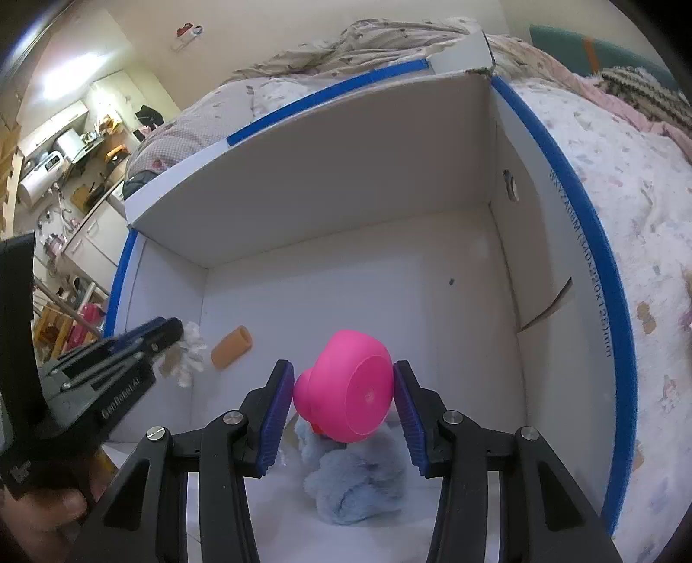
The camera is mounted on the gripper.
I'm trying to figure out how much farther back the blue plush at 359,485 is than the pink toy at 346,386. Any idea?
2.0 cm.
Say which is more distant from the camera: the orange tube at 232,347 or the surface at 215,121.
The surface at 215,121.
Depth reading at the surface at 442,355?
17.3 cm.
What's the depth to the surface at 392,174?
17.3 cm.
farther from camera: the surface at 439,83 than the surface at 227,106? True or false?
False.
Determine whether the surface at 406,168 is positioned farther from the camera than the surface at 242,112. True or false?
False.
